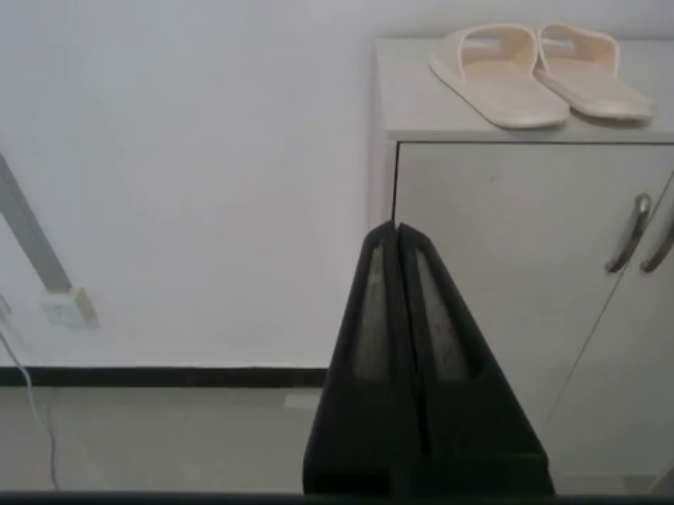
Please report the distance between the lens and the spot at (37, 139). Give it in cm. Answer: 75 cm.
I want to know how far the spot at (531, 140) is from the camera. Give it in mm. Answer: 412 mm.
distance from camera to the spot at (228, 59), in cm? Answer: 67 cm.
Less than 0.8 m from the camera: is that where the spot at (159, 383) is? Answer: No.
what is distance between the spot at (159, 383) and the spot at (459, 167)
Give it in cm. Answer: 97 cm.
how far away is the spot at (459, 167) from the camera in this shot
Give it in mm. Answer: 428 mm.
